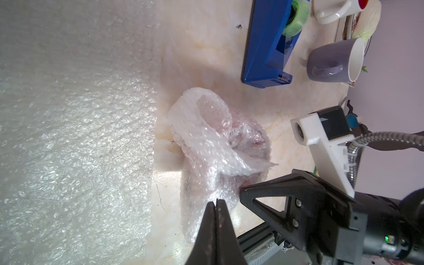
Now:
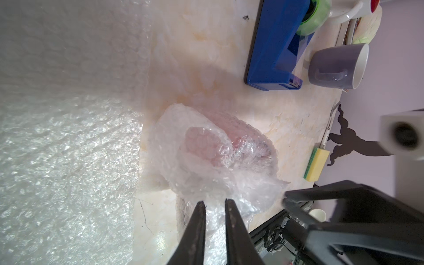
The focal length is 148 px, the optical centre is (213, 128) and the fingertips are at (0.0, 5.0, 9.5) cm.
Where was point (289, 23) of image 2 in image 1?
[275, 27]
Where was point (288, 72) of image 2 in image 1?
[276, 69]
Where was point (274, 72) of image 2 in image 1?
[265, 70]
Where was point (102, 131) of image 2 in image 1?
[127, 122]
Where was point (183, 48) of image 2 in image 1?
[187, 56]
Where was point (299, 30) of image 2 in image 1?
[285, 32]
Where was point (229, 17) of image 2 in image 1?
[224, 28]
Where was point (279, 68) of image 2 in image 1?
[270, 66]
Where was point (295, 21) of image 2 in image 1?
[279, 25]
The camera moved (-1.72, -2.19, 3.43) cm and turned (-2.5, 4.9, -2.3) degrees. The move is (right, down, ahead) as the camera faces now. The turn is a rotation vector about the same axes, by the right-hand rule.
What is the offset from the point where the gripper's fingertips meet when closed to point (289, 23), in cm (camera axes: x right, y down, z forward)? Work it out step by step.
Match in image 1: (275, 27)
Lens distortion: small
With the camera's turn undone = (275, 27) rotated by (2.5, -4.9, 2.3) degrees = (266, 23)
Parallax in x = 266 − 289 = -23 px
Pixels from centre = 266 − 213 = 53 px
Depth = (focal length × move right − pixels from centre × move ahead) / parallax = (148 × (-1.72) − 53 × 3.43) / (-23) = (-254.56 − 181.79) / (-23) = -436.35 / (-23) = 19.0 cm
Right of the camera ≈ 9.9 cm
Down from the camera ≈ -12.6 cm
From the fingertips = (right, down, depth) − fingertips = (9.9, -12.6, 19.0) − (0.0, 5.0, 9.5) = (9.9, -17.6, 9.5) cm
Between the fingers? no
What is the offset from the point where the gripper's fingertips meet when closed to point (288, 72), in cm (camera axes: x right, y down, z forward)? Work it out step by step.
Match in image 1: (276, 69)
Lens distortion: small
With the camera's turn undone = (276, 69) rotated by (2.5, -4.9, 2.3) degrees = (265, 66)
Parallax in x = 265 − 288 = -23 px
Pixels from centre = 265 − 213 = 52 px
Depth = (focal length × move right − pixels from centre × move ahead) / parallax = (148 × (-1.72) − 52 × 3.43) / (-23) = (-254.56 − 178.36) / (-23) = -432.92 / (-23) = 18.8 cm
Right of the camera ≈ 9.5 cm
Down from the camera ≈ -6.6 cm
From the fingertips = (right, down, depth) − fingertips = (9.5, -6.6, 18.8) − (0.0, 5.0, 9.5) = (9.5, -11.6, 9.3) cm
Between the fingers? no
